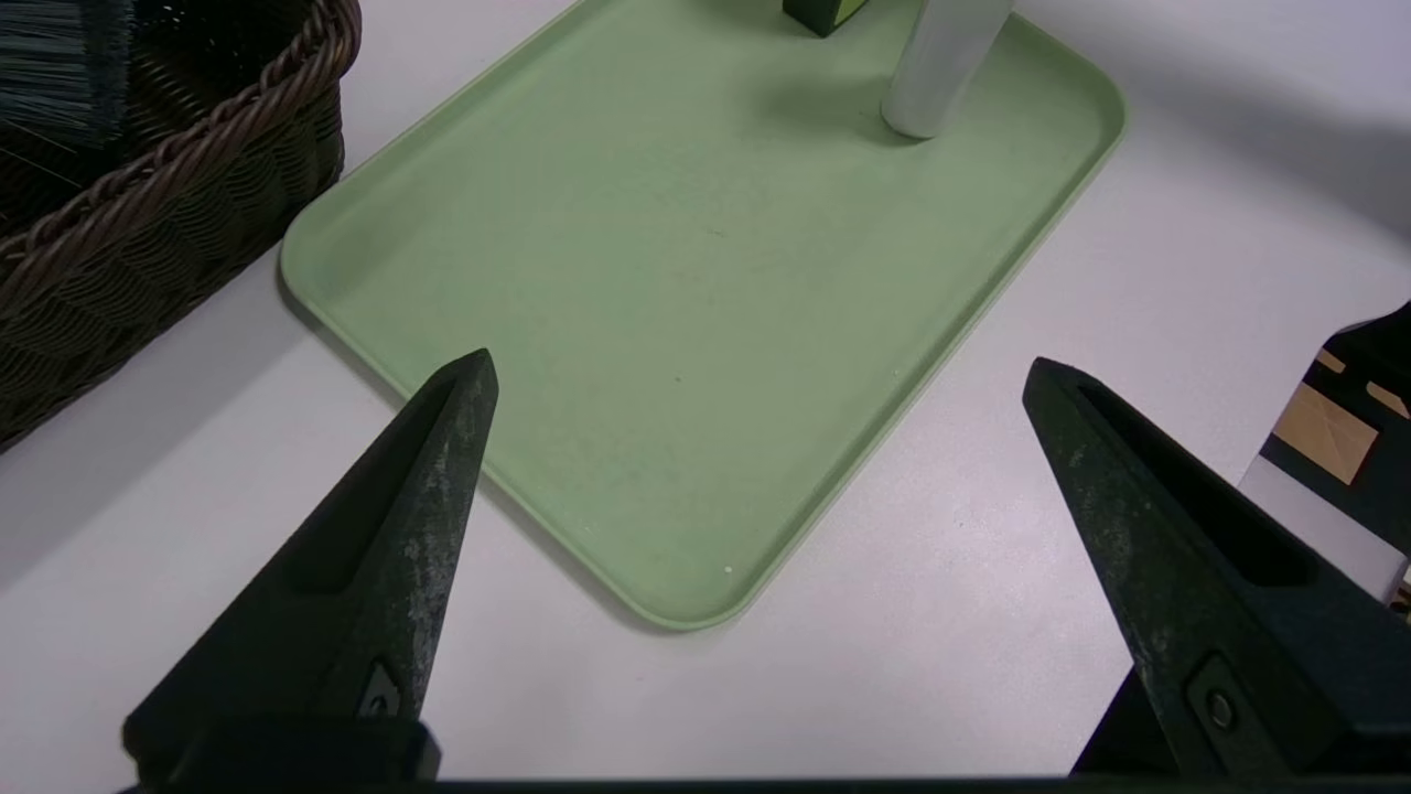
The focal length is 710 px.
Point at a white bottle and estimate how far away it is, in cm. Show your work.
Pixel: (918, 103)
Endpoints: (910, 40), (972, 76)
Size in the image = √((972 − 910)² + (76 − 40)²) = 72 px
Physical size ≈ 3.4 cm
Depth = focal length × physical size ÷ size in the image = 710 × 3.4 ÷ 72 = 33.5 cm
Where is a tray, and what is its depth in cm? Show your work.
Pixel: (654, 218)
Endpoints: (533, 39), (920, 389)
Size in the image = √((920 − 533)² + (389 − 39)²) = 522 px
Physical size ≈ 27.1 cm
Depth = focal length × physical size ÷ size in the image = 710 × 27.1 ÷ 522 = 36.9 cm
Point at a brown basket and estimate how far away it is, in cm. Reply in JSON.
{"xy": [105, 277], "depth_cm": 25.5}
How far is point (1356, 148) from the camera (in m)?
0.400
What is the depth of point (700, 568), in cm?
29.7
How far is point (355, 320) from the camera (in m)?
0.323
